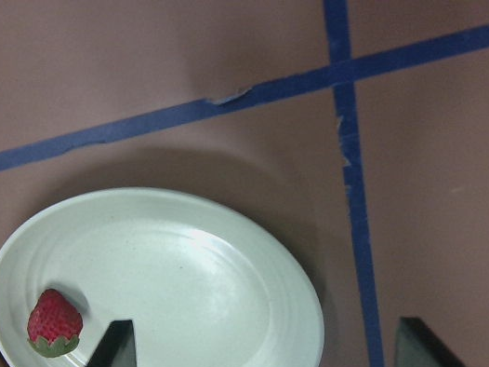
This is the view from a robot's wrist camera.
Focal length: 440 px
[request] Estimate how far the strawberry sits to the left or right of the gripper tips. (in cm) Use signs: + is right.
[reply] -11.7
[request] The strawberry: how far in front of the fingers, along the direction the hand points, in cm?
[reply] 8.6
